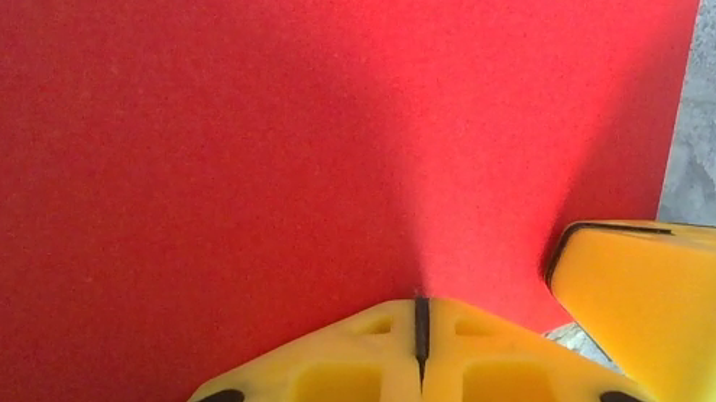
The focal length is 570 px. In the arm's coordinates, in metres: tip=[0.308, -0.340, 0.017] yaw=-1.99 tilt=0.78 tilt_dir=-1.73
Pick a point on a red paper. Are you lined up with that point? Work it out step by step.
Red paper: pixel (300, 39)
Spot straight below the gripper: (416, 330)
Error right in the picture ≈ -0.020 m
Error up in the picture ≈ 0.050 m
Picture right, in the arm's axes = (cos(yaw), sin(yaw)) = (cos(-1.99), sin(-1.99)) = (-0.407, -0.913)
Picture up, in the arm's axes = (-sin(yaw), cos(yaw)) = (0.913, -0.407)
Move = error right × picture right + error up × picture up = -0.020 × (-0.407, -0.913) + 0.050 × (0.913, -0.407) = (0.054, -0.002) m
Target = tip + move = (0.308, -0.340) + (0.054, -0.002) = (0.362, -0.342) m
Distance to move = √(0.054² + (-0.002)²) = 0.054 m
Lined up (within 0.02 m)? 0.054 ≥ 0.02, so no
